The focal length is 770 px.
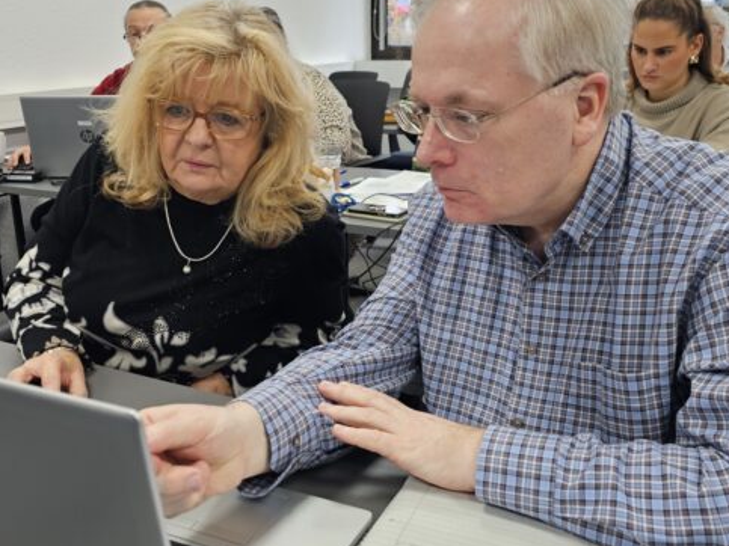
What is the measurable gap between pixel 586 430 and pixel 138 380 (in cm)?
63

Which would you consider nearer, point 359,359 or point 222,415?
point 222,415

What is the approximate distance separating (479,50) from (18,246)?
2.96 meters

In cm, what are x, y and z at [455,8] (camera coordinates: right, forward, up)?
(10, 87, 30)

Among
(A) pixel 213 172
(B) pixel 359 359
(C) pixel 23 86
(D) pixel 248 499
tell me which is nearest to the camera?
(D) pixel 248 499

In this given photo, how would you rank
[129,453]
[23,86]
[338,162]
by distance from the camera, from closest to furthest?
[129,453] < [338,162] < [23,86]

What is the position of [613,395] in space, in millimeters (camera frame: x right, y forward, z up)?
(304, 948, -150)

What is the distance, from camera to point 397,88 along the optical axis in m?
5.34

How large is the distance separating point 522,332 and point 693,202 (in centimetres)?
26

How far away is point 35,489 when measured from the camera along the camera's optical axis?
51cm

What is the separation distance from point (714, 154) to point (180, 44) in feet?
2.71

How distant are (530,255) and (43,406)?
0.67 m

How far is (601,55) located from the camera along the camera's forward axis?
895 mm

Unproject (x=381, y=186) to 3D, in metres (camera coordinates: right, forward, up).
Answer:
(0.05, 2.54, 0.29)

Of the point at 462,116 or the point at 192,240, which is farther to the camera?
the point at 192,240

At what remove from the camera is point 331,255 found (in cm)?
139

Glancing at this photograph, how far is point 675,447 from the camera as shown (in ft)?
2.60

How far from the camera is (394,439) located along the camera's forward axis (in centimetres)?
86

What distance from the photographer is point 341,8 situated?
5435mm

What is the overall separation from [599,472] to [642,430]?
0.65 ft

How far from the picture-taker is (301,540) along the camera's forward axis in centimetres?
75

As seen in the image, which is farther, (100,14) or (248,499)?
(100,14)

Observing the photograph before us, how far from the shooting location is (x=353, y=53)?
568cm
